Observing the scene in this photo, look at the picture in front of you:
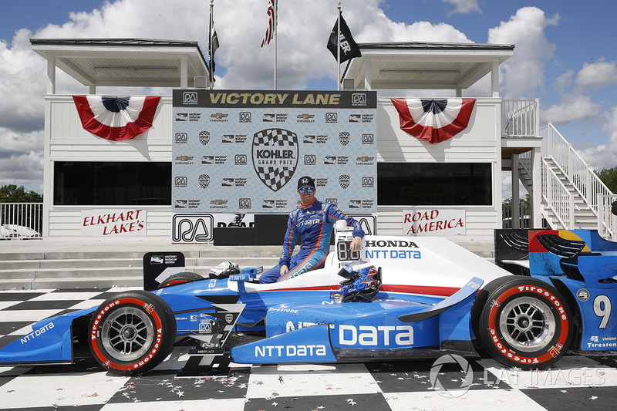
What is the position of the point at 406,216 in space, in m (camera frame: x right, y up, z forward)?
(3.05, -0.33, 13.18)

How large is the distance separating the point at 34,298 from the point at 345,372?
5987 millimetres

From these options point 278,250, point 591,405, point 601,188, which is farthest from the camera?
point 601,188

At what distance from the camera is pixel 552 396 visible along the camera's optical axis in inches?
110

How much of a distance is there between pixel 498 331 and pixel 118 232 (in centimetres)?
1223

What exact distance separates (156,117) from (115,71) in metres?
3.77

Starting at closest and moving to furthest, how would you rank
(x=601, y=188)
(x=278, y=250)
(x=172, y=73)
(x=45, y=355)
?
1. (x=45, y=355)
2. (x=278, y=250)
3. (x=601, y=188)
4. (x=172, y=73)

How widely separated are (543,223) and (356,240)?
42.0 ft

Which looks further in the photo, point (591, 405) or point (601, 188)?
point (601, 188)

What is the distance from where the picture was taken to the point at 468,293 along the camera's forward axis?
10.7 feet

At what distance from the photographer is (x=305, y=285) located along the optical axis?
3770 mm

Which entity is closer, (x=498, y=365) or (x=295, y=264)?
(x=498, y=365)

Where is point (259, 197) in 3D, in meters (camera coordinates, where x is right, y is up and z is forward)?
(-1.33, 0.21, 11.59)

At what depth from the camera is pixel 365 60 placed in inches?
546

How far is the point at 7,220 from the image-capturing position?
543 inches

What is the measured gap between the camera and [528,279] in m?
3.23

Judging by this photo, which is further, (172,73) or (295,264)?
(172,73)

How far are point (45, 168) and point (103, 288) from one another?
23.5 feet

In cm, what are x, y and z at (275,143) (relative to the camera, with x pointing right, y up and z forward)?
(-91, 172, 1174)

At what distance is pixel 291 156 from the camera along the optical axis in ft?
38.5

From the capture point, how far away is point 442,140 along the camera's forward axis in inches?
524

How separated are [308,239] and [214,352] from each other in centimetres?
159

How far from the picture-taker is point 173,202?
11477 millimetres
